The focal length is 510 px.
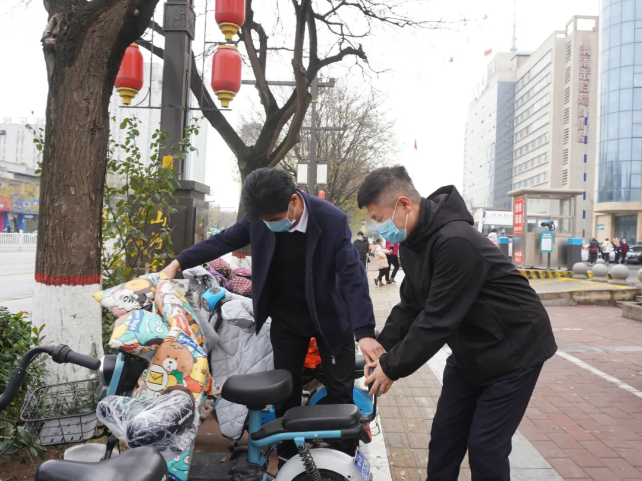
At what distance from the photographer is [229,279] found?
4.22 metres

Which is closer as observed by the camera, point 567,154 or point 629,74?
point 629,74

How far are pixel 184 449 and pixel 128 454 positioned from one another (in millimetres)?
665

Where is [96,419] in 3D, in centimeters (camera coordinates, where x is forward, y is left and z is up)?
(239, 105, -84)

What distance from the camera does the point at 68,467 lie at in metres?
1.42

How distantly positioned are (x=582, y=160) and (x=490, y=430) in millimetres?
80466

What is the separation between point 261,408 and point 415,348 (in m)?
0.90

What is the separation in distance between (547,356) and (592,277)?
15.1 meters

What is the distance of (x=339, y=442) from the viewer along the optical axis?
2.93 meters

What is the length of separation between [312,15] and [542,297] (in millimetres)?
7865

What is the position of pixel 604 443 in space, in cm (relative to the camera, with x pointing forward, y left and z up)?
(396, -220, -158)

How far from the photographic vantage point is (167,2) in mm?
6105

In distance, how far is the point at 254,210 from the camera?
267cm

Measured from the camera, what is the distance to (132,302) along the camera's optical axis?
241 cm

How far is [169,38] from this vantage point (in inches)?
241

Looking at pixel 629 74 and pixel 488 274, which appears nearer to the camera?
pixel 488 274

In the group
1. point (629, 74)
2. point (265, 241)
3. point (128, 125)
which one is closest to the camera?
point (265, 241)

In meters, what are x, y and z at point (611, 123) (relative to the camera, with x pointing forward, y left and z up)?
(58.94, -33.66, 13.51)

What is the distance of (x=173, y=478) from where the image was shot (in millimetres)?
2191

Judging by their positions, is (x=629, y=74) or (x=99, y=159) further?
(x=629, y=74)

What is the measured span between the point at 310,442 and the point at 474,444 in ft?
3.91

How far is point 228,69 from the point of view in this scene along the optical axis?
22.6 ft

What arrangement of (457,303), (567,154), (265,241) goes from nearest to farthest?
(457,303), (265,241), (567,154)
